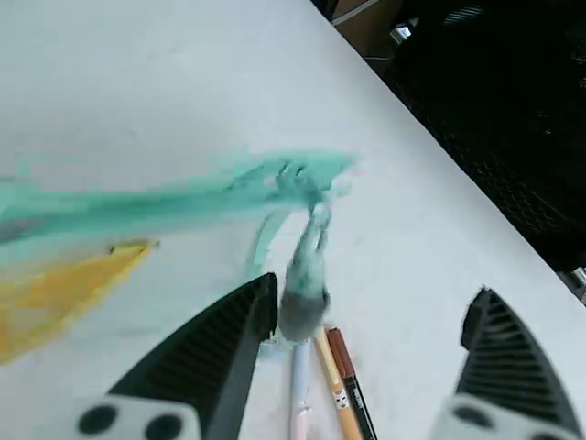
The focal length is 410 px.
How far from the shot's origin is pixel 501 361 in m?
0.092

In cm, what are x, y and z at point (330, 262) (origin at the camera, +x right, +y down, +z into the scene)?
(2.8, 4.1, 39.6)

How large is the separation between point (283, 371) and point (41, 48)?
0.366m

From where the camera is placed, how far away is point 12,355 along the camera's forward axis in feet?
0.924

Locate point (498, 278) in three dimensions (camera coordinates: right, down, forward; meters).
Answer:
(0.218, 0.064, 0.457)

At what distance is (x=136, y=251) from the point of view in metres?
0.339

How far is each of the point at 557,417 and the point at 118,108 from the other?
0.403 meters

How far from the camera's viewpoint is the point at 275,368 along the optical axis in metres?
0.338

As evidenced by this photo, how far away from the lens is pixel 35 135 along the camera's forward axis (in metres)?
0.350

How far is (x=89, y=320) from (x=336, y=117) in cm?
32.0

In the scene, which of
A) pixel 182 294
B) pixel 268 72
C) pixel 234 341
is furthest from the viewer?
pixel 268 72

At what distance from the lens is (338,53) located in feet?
1.676

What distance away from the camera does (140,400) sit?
0.077m

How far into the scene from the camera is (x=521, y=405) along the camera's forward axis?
0.078 meters

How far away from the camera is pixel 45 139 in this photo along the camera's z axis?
1.152 ft

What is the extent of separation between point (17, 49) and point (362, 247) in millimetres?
370

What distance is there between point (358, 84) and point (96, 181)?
1.033ft

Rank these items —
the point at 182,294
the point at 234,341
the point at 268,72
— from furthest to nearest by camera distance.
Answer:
the point at 268,72
the point at 182,294
the point at 234,341

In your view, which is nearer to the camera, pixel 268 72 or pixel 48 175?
pixel 48 175

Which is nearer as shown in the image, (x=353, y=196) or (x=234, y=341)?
(x=234, y=341)

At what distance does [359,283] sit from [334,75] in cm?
25.4

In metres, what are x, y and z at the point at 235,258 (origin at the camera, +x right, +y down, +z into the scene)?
(-0.058, 0.034, 0.366)

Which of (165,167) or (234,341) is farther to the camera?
(165,167)
